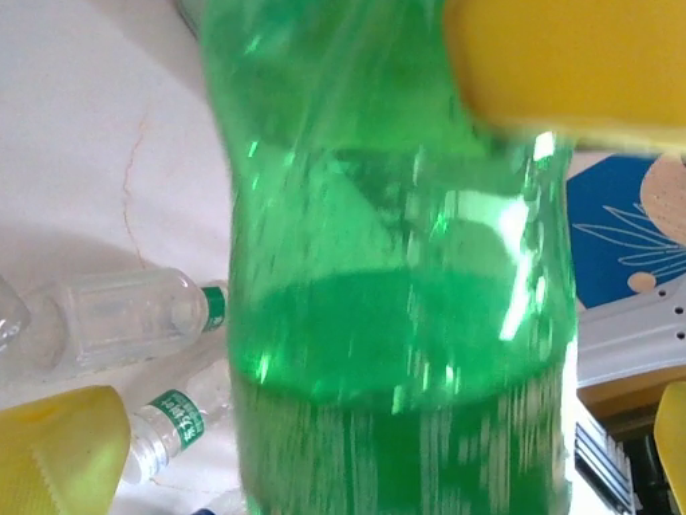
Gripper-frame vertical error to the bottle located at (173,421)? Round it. Shift 8 inches down.
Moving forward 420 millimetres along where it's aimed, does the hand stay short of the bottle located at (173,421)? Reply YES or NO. NO
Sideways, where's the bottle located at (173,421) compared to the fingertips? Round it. My estimate is 5 inches left.
